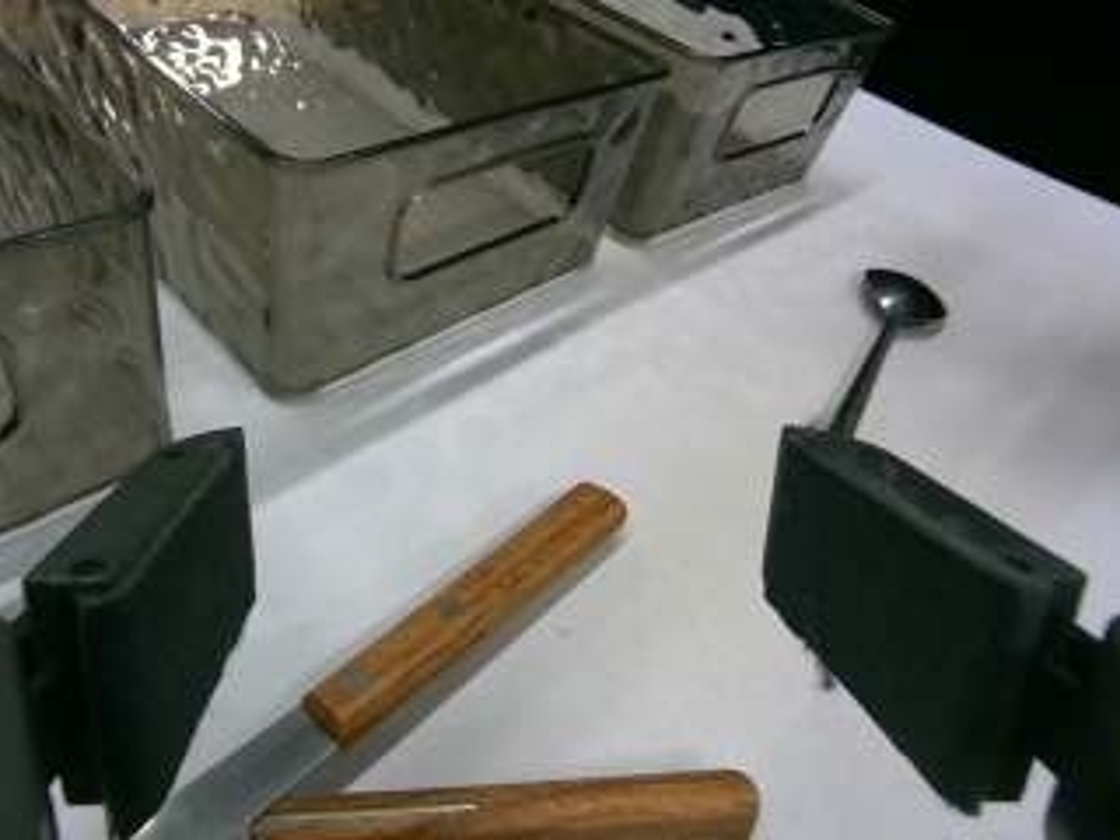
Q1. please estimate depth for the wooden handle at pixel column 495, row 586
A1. 0.176 meters.

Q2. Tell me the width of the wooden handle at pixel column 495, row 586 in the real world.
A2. 0.013 meters.

